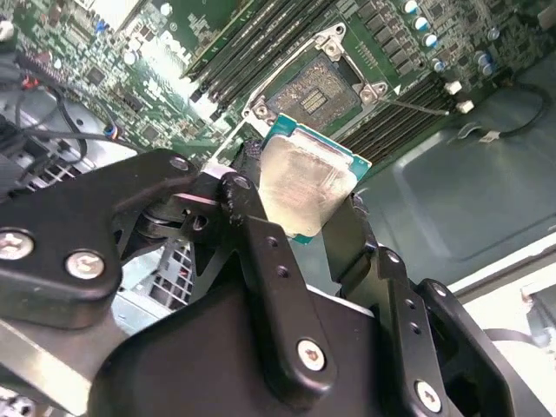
**Question:** Now find how far pixel (178, 404) is from pixel (118, 51). In mm, please. Answer in a sentence.
**Answer:** Measured in 3D, the distance from pixel (118, 51) to pixel (178, 404) is 274 millimetres.

**Question:** Now find how far pixel (104, 29) is from pixel (485, 182). In mm, please. Answer in a sentence.
**Answer:** Measured in 3D, the distance from pixel (485, 182) to pixel (104, 29) is 289 millimetres.

**Question:** Now find how far pixel (295, 30) is from pixel (361, 125). In mm, please. Answer in a sentence.
**Answer:** Measured in 3D, the distance from pixel (361, 125) to pixel (295, 30) is 92 millimetres.

**Question:** What's the camera's distance to pixel (118, 51)? In mm, please. Tell me briefly.
**Answer:** The distance from the camera to pixel (118, 51) is 258 millimetres.

**Question:** Please tell me the depth of pixel (361, 125) as seen from the camera. In mm, please. Answer in a sentence.
**Answer:** The distance between the camera and pixel (361, 125) comes out to 288 millimetres.

